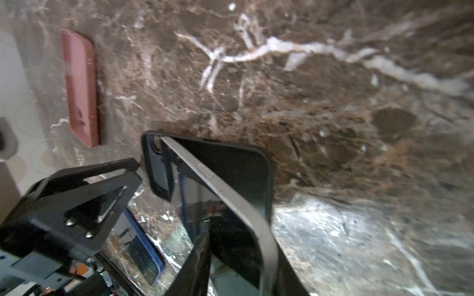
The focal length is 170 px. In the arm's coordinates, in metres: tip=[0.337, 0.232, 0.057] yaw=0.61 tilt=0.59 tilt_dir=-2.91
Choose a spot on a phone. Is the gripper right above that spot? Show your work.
Phone: at (127, 231)
Going straight down, the gripper lands at: (263, 204)
Gap right in the image ≈ -0.234 m
Gap up in the image ≈ -0.124 m
Image right, in the arm's axes = (cos(yaw), sin(yaw)) = (cos(0.61), sin(0.61)) = (0.820, 0.573)
Image up, in the arm's axes = (-sin(yaw), cos(yaw)) = (-0.573, 0.820)
Move = gap right × image right + gap up × image up = -0.234 × (0.820, 0.573) + (-0.124) × (-0.573, 0.820) = (-0.121, -0.236) m
Goal = tip + move = (0.337, 0.232) + (-0.121, -0.236) = (0.216, -0.004) m
Distance to move = √((-0.121)² + (-0.236)²) = 0.265 m
Lined up (within 0.02 m)? 0.265 ≥ 0.02, so no
